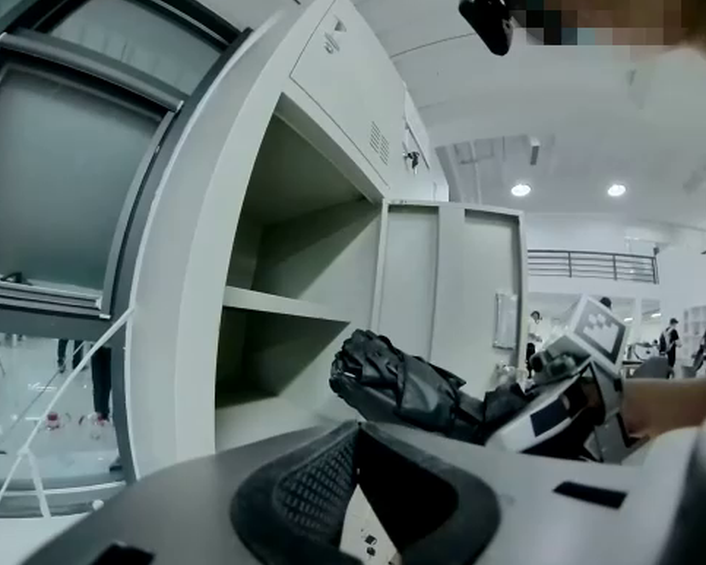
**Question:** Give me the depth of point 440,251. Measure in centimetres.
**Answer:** around 36 centimetres

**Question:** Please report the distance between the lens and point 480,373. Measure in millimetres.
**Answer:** around 312 millimetres

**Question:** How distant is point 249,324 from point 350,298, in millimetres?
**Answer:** around 350 millimetres

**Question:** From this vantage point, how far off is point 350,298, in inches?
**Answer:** around 16 inches

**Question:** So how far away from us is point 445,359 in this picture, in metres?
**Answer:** around 0.32 metres

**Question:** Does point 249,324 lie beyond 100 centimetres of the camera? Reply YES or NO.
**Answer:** NO

